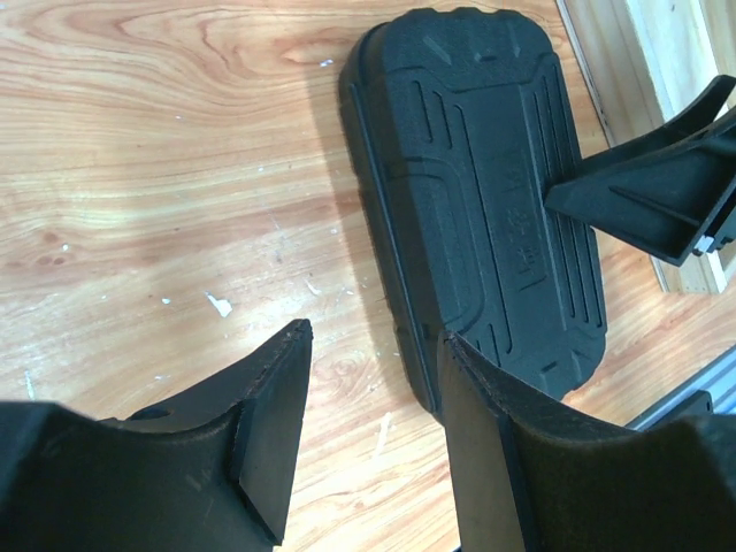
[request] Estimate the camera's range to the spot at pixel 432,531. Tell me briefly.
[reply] Approximately 32.1 cm.
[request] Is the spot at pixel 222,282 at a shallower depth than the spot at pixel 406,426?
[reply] yes
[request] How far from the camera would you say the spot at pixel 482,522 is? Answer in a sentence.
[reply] It's 8.4 cm away.
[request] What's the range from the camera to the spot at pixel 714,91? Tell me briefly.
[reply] 28.7 cm, roughly.
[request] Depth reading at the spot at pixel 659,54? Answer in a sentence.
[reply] That's 44.3 cm.
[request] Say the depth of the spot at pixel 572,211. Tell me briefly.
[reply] Maybe 26.7 cm.
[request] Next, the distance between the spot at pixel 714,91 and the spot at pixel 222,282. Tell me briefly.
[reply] Best guess: 33.1 cm.
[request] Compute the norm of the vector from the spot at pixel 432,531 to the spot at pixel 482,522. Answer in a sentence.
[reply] It's about 27.4 cm.
